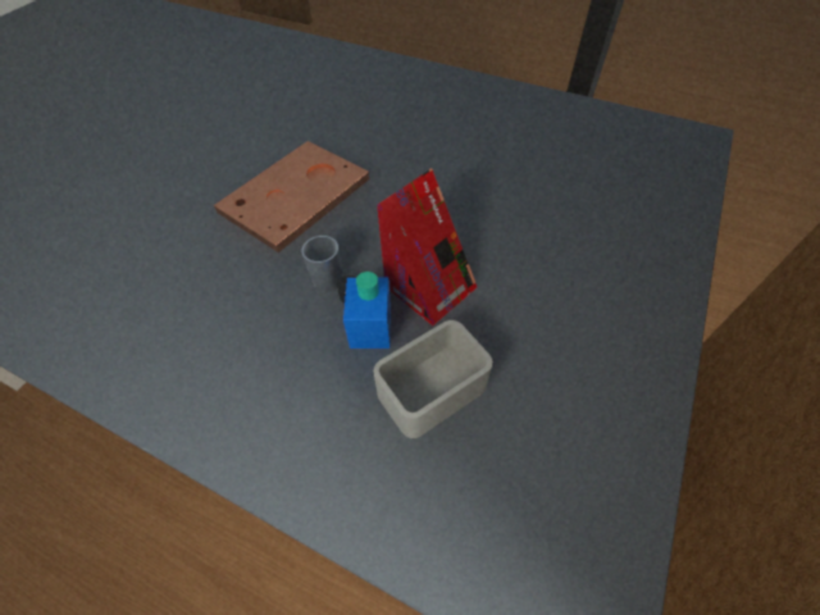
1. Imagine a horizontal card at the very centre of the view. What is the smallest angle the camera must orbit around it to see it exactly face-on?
about 36°
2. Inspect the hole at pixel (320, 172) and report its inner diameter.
about 2 inches
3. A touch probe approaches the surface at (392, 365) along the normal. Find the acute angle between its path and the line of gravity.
about 89°
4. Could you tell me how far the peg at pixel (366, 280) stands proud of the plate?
about 1 inch
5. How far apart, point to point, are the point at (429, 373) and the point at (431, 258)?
about 6 inches
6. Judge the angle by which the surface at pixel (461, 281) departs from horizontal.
about 59°
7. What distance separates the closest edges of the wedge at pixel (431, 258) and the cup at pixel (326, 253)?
about 2 inches
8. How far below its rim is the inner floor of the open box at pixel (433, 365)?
about 2 inches
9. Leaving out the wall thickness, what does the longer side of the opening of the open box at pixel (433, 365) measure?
about 4 inches
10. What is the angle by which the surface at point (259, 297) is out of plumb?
about 90°
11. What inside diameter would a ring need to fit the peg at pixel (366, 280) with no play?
about 1 inch
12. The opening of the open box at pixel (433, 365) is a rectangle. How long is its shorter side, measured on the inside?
about 3 inches
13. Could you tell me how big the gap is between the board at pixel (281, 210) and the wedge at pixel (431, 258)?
about 7 inches
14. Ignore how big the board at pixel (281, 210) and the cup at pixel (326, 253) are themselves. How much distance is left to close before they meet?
about 3 inches
